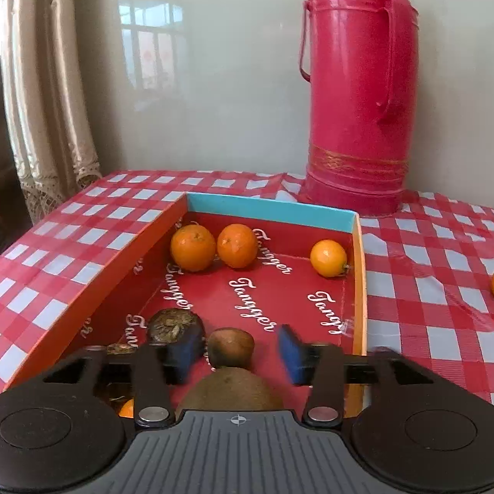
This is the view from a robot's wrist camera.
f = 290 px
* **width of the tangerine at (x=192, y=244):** 39 millimetres
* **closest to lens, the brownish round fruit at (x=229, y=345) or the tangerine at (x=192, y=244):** the brownish round fruit
